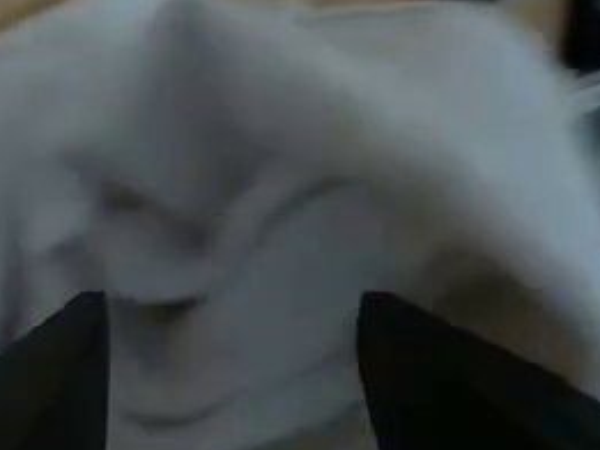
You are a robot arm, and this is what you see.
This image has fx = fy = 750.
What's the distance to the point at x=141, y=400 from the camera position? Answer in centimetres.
16.2 cm.
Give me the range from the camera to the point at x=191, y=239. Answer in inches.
6.2 in.
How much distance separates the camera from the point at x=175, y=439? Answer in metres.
0.165 m.
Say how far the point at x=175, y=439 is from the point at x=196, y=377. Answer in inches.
0.6 in.
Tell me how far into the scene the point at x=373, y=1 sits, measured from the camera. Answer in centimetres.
28.1 cm.
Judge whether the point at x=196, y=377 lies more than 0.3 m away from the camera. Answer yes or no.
No.
